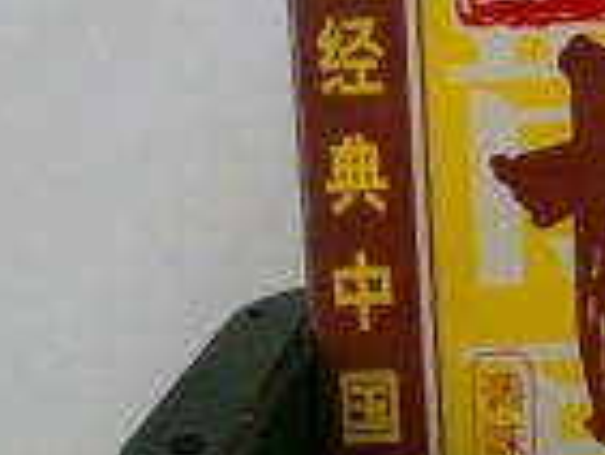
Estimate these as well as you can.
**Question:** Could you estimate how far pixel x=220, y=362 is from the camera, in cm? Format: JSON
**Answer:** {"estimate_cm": 8.0}

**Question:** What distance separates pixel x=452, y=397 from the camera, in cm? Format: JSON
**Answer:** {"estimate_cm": 7.8}

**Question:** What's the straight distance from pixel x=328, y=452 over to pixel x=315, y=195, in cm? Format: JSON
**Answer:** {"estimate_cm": 2.2}

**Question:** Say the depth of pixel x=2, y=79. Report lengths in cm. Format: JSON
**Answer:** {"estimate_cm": 26.7}

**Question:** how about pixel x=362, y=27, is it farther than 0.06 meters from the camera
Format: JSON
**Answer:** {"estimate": true}

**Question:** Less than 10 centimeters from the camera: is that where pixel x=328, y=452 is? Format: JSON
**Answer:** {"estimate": true}

